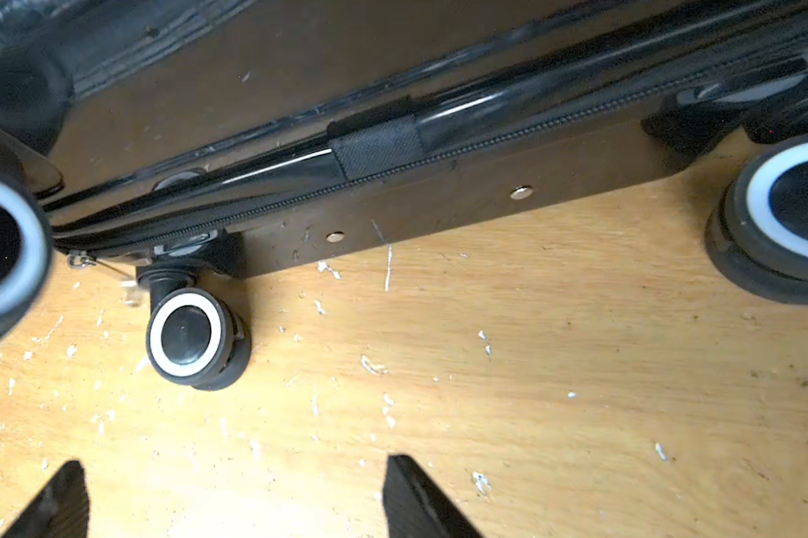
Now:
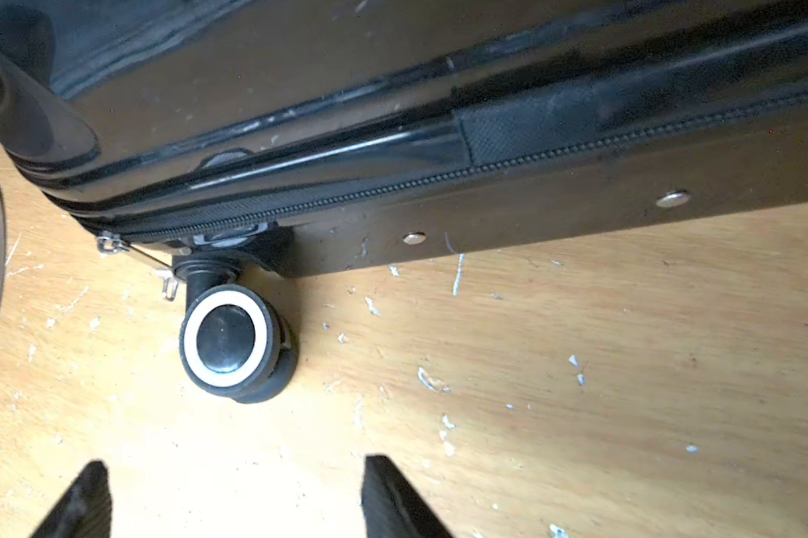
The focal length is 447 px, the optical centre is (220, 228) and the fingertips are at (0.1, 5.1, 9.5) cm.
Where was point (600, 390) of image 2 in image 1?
[503, 356]
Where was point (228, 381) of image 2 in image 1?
[190, 371]
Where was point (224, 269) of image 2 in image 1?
[182, 276]
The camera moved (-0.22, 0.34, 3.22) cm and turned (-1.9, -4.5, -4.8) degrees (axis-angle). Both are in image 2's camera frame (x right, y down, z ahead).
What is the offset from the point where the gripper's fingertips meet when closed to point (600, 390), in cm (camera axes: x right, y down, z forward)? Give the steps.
Same point in image 1: (503, 356)
Lens distortion: small
Without the rotation = (503, 356) rotated by (1.9, 4.5, 4.8) degrees = (540, 372)
Shift in x = 540 - 600 = -60 px
Pixels from centre = 540 - 220 = 320 px
Depth = (focal length * move right - pixels from centre * move ahead) / shift = (447 * (-0.22) - 320 * 3.22) / (-60) = (-98.34 - 1030.4) / (-60) = -1128.74 / (-60) = 18.8 cm
Right of the camera: about 16.0 cm
Down from the camera: about 6.3 cm
Offset = (right, down, depth) - fingertips = (16.0, 6.3, 18.8) - (0.1, 5.1, 9.5) = (15.9, 1.2, 9.3) cm
If I closed now, would that point be between the fingertips? no
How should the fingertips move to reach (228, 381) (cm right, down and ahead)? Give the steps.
Same point in image 1: (190, 371)
Lens distortion: small, but non-square pixels can throw off triangulation
Estimated depth: about 22.1 cm
Right of the camera: about 0.4 cm
Down from the camera: about 7.0 cm
Offset = (right, down, depth) - fingertips = (0.4, 7.0, 22.1) - (0.1, 5.1, 9.5) = (0.3, 1.9, 12.6) cm
If I closed now, would that point be between the fingertips? no
